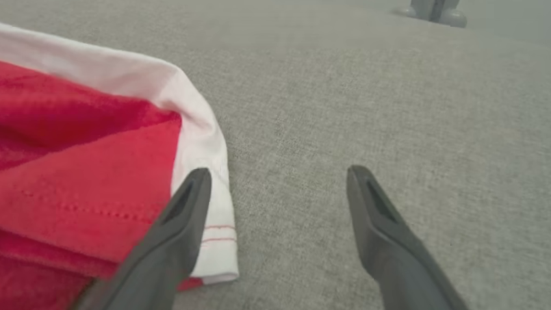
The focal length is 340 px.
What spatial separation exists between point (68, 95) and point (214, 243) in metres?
0.074

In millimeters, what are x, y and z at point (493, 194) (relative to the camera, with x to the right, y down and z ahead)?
(88, 16, 136)

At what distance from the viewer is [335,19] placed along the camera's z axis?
248mm

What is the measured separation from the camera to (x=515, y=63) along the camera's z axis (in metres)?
0.207

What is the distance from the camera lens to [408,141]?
6.12 inches

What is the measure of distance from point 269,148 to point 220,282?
0.063 m

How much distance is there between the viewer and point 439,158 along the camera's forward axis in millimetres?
148

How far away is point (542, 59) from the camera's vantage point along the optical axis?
0.213 m

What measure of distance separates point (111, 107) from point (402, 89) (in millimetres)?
144

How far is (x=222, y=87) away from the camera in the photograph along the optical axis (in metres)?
0.185

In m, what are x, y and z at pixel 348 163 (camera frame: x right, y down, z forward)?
(0.032, 0.004, 0.147)

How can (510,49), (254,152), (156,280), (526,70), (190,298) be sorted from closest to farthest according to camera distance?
(156,280)
(190,298)
(254,152)
(526,70)
(510,49)

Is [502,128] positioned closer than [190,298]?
No

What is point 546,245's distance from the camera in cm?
12.1

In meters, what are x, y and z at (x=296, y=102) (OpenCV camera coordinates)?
(0.011, -0.027, 0.175)

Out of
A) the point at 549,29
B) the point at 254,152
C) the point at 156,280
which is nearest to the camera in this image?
the point at 156,280

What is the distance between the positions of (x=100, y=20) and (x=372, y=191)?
9.80 inches

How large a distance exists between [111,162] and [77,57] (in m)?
0.042

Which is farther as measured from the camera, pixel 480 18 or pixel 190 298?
pixel 480 18

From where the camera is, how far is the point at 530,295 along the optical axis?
110 millimetres

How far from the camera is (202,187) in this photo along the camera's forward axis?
0.095 meters

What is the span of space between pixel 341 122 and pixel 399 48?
0.296ft
